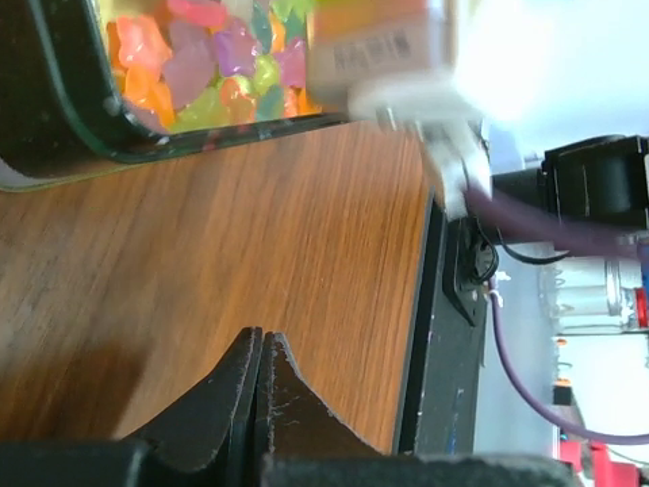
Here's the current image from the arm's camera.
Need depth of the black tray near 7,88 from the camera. 10.1 cm
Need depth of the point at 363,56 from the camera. 13.2 cm
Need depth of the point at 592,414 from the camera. 225.1 cm
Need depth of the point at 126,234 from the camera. 15.7 cm
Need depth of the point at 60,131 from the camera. 9.9 cm
